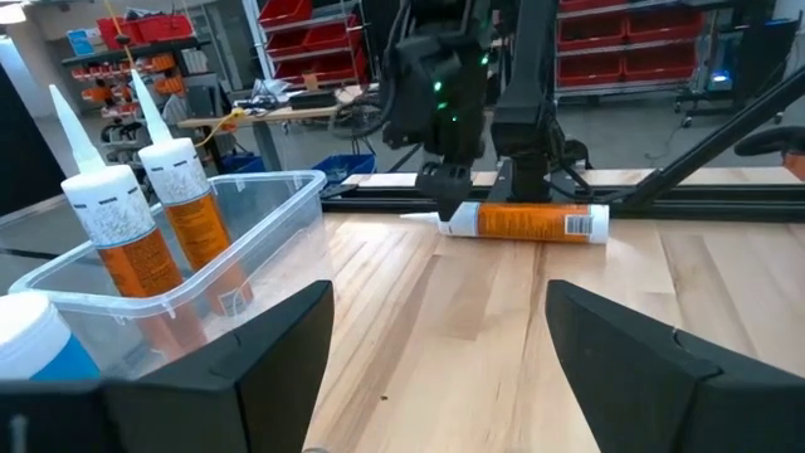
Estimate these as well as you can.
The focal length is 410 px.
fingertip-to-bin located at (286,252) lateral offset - Left by 128 millimeters
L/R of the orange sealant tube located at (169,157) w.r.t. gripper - Left
